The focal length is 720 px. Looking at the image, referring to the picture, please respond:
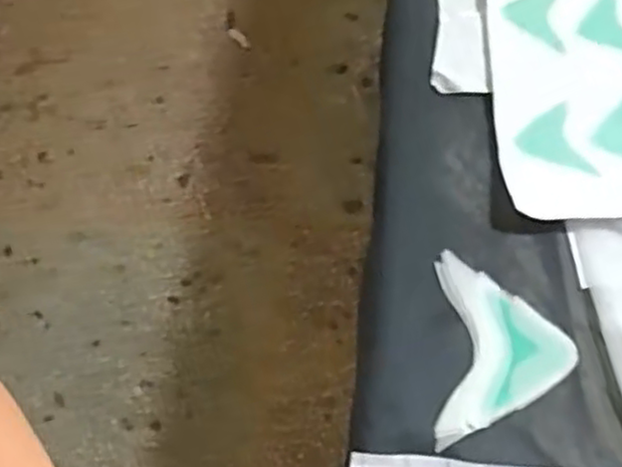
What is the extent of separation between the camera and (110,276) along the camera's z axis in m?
1.653

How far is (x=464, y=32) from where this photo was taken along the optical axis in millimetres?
881

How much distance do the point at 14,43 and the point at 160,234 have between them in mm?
837

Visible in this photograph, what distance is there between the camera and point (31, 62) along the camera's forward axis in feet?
6.781

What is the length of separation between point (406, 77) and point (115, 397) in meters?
0.980

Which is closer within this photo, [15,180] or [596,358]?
[596,358]

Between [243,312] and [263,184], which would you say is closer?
[243,312]

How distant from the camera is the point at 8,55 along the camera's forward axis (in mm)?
2090

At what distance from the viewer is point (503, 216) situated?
2.460 ft

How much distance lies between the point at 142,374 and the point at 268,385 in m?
0.270

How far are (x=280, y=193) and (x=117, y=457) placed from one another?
703 mm

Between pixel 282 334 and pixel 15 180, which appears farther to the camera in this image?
pixel 15 180

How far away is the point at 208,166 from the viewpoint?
1.792 metres

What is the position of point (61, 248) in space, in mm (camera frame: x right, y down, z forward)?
(-594, 36, 1712)

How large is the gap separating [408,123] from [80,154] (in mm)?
1277

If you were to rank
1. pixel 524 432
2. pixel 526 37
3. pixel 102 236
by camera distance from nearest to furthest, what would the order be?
pixel 524 432, pixel 526 37, pixel 102 236

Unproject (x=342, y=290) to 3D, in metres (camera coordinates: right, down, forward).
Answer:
(0.070, 0.125, 1.569)

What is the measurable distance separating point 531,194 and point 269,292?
0.911 m

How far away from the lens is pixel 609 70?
0.838 m

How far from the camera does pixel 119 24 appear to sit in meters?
2.117

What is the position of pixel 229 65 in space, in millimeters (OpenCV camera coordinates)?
(-227, -468, 2012)

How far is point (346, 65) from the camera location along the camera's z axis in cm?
194.0

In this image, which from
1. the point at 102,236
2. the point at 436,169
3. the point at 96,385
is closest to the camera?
the point at 436,169
